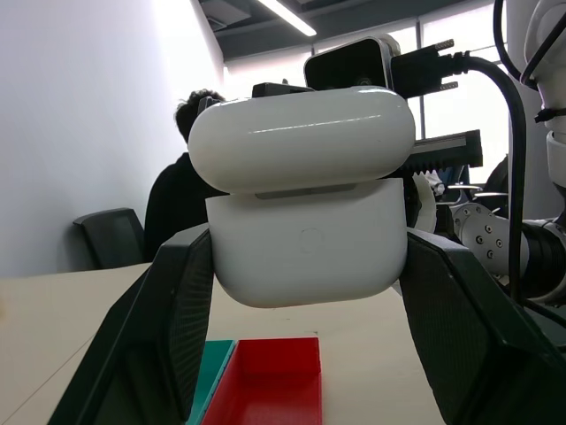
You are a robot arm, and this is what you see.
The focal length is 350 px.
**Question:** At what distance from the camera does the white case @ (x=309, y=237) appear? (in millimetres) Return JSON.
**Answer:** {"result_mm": 86}

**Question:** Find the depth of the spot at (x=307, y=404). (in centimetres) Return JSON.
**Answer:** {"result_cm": 29.4}

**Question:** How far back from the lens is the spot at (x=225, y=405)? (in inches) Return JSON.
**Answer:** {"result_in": 11.0}

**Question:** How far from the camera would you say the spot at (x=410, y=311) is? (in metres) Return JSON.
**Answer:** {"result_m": 0.087}

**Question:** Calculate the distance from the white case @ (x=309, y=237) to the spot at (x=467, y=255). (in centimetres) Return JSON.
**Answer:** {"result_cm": 3.5}

